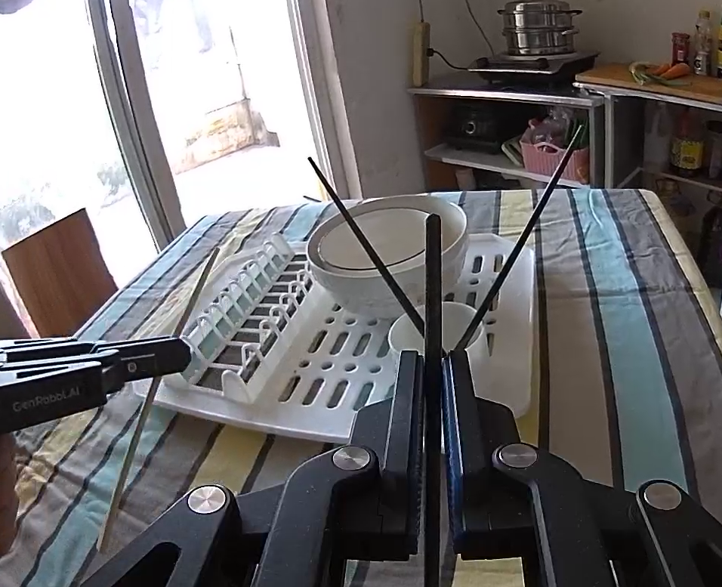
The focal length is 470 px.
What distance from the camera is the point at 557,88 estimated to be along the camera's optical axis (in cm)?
120.0

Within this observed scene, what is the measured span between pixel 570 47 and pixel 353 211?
124.9 centimetres

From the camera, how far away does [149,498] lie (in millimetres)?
326

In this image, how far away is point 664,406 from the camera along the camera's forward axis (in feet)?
0.956

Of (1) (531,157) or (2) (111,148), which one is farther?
(1) (531,157)

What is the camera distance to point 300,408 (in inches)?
14.81

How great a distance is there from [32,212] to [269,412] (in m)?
1.203

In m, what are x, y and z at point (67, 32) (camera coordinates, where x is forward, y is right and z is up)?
(0.983, -0.881, 0.703)

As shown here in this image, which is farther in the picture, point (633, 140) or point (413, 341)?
point (633, 140)

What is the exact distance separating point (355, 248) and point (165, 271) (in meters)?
0.357

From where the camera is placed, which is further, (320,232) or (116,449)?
(320,232)

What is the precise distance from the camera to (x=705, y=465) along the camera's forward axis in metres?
0.238

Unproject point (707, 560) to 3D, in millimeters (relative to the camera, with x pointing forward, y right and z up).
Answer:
(47, 49, -43)

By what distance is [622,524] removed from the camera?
61mm

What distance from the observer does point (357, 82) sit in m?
1.461

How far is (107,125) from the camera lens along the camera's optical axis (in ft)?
3.863

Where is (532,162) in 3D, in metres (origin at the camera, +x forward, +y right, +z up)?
(1.372, 0.541, 0.415)

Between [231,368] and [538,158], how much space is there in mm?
1230

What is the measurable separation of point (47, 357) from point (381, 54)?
1.530 metres

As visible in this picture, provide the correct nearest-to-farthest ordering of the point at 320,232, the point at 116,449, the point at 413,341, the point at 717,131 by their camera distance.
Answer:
the point at 413,341 → the point at 116,449 → the point at 320,232 → the point at 717,131

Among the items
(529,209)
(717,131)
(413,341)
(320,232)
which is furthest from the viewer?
(717,131)

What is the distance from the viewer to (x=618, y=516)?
0.206 ft

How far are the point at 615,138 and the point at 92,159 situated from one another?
5.108 feet
